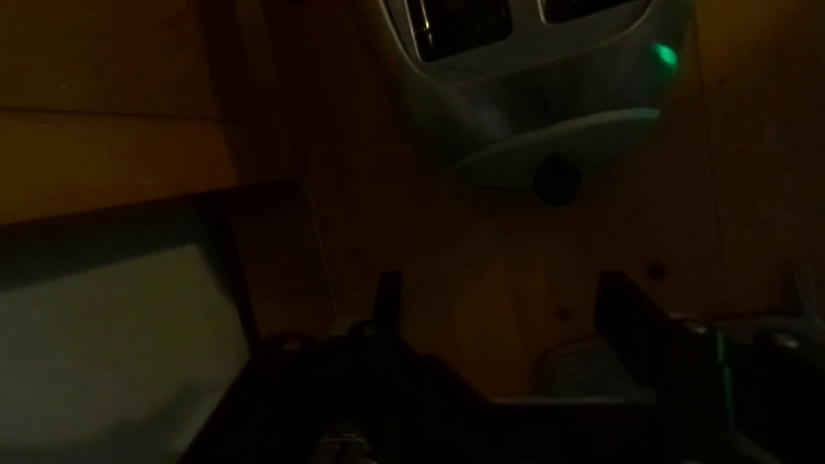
the lever breadth: 2.1 centimetres
camera-to-lever distance: 21.5 centimetres
the toaster camera range: 18.7 centimetres
